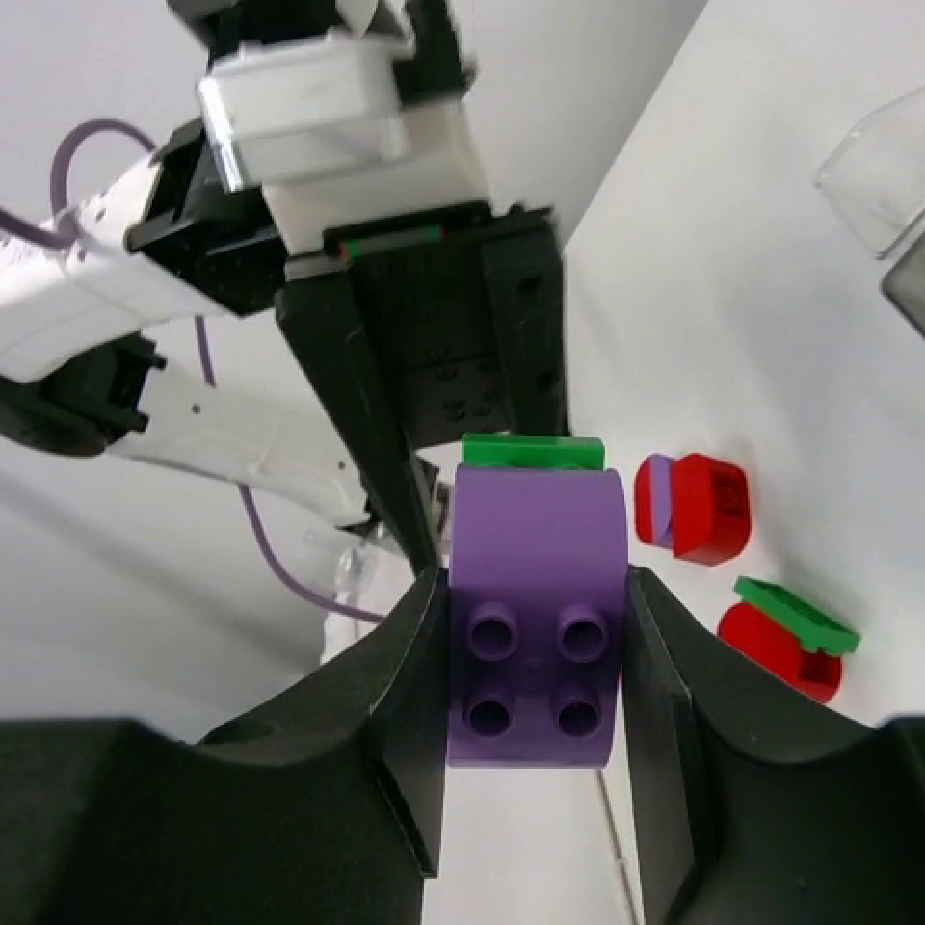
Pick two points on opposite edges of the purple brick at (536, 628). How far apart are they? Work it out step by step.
Actual span ≈ 5.4 cm
Edges: (534, 765), (540, 470)
Span in the image = √((540 − 534)² + (765 − 470)²) = 295 px
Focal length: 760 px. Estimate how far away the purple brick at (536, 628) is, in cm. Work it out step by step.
Depth = focal length × actual span ÷ span in the image = 760 × 5.4 ÷ 295 = 13.9 cm
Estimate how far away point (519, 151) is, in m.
0.823
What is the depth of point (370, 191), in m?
0.205
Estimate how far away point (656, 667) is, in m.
0.101
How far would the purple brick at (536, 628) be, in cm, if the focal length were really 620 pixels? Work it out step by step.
Depth = focal length × actual span ÷ span in the image = 620 × 5.4 ÷ 295 = 11.3 cm
